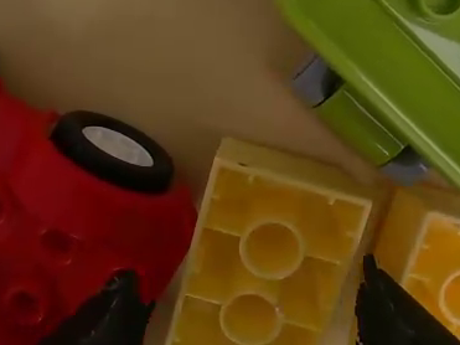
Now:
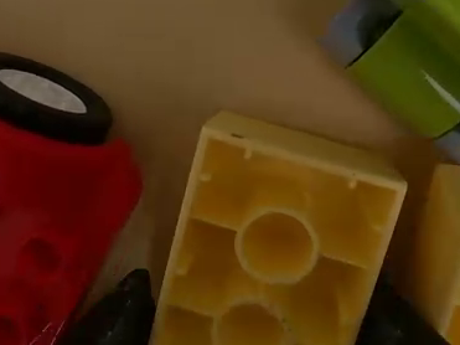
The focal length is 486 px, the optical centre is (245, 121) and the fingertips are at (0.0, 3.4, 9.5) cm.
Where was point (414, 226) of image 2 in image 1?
[377, 227]
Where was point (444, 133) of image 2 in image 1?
[386, 163]
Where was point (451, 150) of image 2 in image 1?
[394, 174]
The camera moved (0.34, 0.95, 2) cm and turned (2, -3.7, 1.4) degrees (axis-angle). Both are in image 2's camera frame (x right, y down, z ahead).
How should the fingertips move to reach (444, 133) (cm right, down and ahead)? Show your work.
Same point in image 1: (386, 163)
Lens distortion: small
With the camera's turn undone = (386, 163) rotated by (-2, 3.7, -1.4) degrees = (423, 177)
Shift in y = 177 - 133 = 44 px
Pixels from centre = 177 - 121 = 56 px
Depth = (focal length * move down - pixels from centre * move ahead) / shift = (486 * 0.95 - 56 * 2) / 44 = (461.7 - 112) / 44 = 349.7 / 44 = 7.9 cm
Right of the camera = (x - centre x) * depth / focal length = (444 - 245) * 7.9 / 486 = 3.2 cm
Down from the camera = (y - centre y) * depth / focal length = (133 - 121) * 7.9 / 486 = 0.2 cm
Offset = (right, down, depth) - fingertips = (3.2, 0.2, 7.9) - (0.0, 3.4, 9.5) = (3.2, -3.2, -1.6) cm
Would closing now pinch that exact spot? no
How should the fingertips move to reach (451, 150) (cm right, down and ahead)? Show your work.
Same point in image 1: (394, 174)
Lens distortion: small
With the camera's turn undone = (394, 174) rotated by (-2, 3.7, -1.4) degrees = (431, 188)
Shift in y = 188 - 150 = 38 px
Pixels from centre = 188 - 121 = 67 px
Depth = (focal length * move down - pixels from centre * move ahead) / shift = (486 * 0.95 - 67 * 2) / 38 = (461.7 - 134) / 38 = 327.7 / 38 = 8.6 cm
Right of the camera = (x - centre x) * depth / focal length = (451 - 245) * 8.6 / 486 = 3.6 cm
Down from the camera = (y - centre y) * depth / focal length = (150 - 121) * 8.6 / 486 = 0.5 cm
Offset = (right, down, depth) - fingertips = (3.6, 0.5, 8.6) - (0.0, 3.4, 9.5) = (3.6, -2.9, -0.9) cm
Would closing now pinch that exact spot? no
